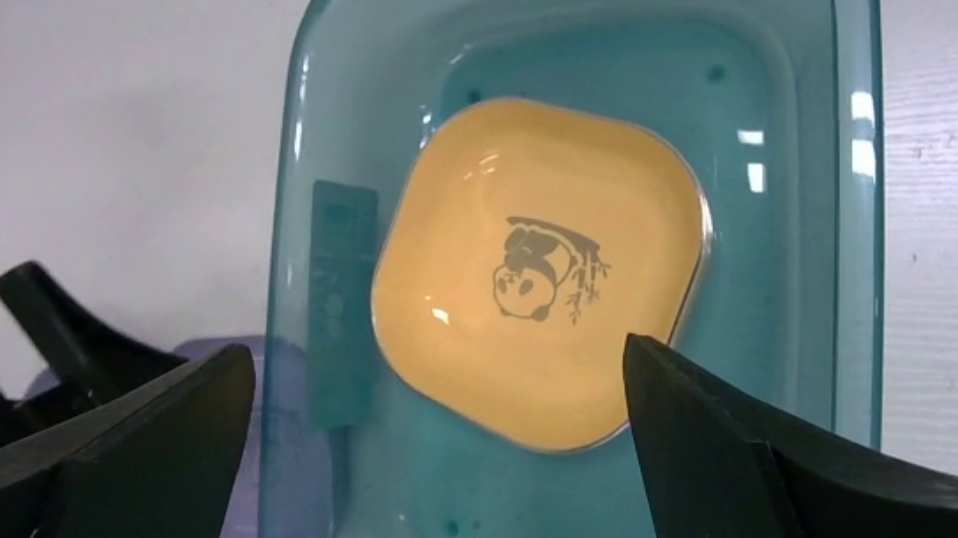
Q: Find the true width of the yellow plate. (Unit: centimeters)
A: About 14.1 cm
